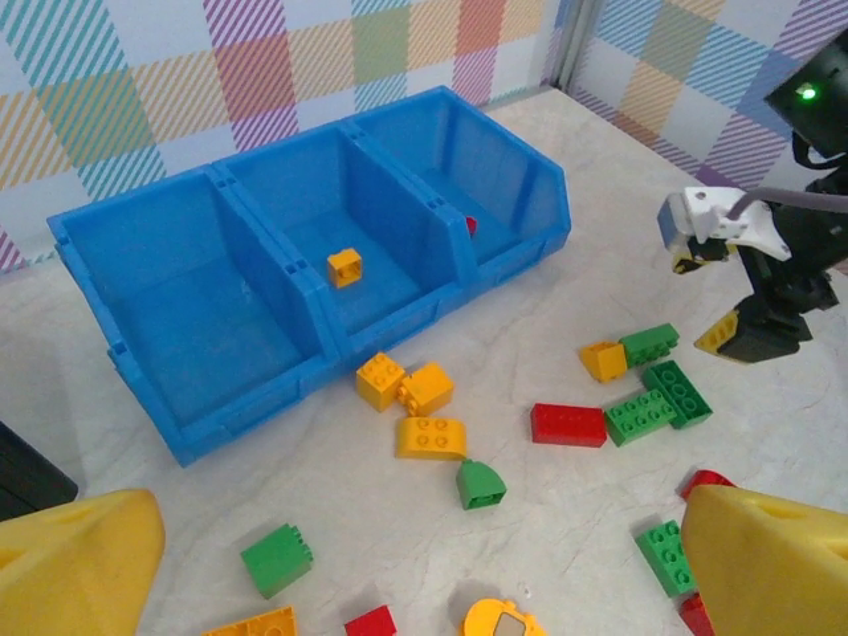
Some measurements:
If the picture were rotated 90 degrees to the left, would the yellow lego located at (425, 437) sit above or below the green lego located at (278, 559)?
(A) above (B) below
(A) above
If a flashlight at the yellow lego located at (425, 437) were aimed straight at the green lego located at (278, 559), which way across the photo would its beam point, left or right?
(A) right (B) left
(B) left
